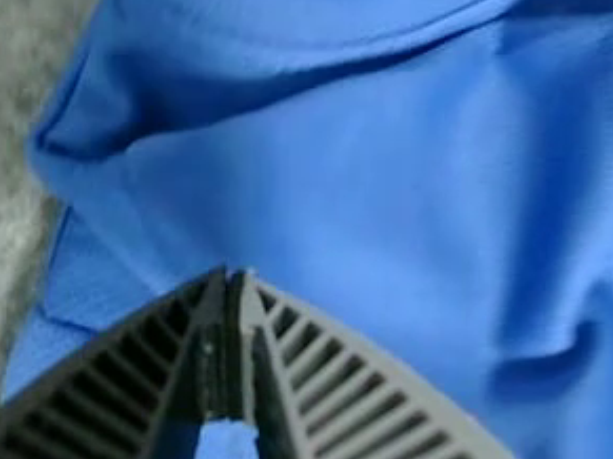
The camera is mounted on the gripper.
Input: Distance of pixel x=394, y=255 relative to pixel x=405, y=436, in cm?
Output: 5.5 cm
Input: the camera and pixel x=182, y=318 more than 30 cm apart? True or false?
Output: False
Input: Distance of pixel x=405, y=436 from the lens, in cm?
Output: 9.7 cm
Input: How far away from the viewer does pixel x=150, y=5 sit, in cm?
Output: 14.1 cm
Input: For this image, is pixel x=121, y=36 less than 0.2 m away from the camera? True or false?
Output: True
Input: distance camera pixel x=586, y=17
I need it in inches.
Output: 5.9 in
